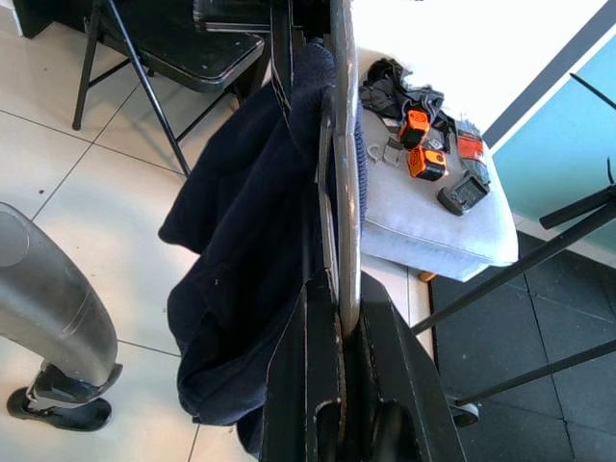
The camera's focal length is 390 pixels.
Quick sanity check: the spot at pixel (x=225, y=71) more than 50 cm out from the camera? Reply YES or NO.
YES
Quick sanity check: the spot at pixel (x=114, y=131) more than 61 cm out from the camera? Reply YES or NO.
YES
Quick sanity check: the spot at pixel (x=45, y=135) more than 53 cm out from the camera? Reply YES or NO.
YES
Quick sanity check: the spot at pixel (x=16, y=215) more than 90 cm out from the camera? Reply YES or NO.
NO
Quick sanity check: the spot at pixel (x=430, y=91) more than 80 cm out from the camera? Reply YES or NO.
YES
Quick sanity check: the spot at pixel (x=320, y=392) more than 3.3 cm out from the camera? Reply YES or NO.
YES
